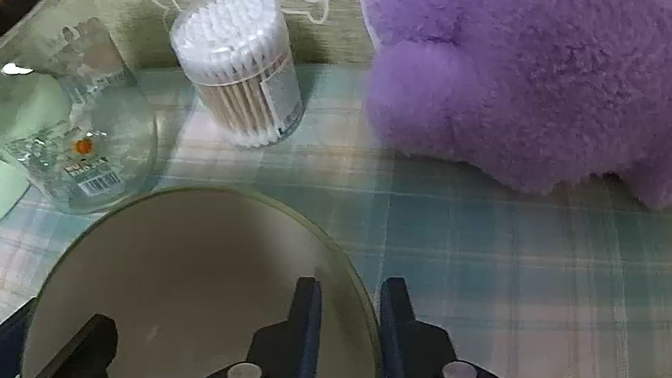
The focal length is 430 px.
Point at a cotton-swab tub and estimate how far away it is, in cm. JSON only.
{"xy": [230, 43], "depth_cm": 18.2}
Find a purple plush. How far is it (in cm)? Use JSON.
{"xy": [541, 55], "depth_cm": 15.7}
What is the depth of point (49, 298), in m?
0.122
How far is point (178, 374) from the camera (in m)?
0.148
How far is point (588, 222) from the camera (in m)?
0.190
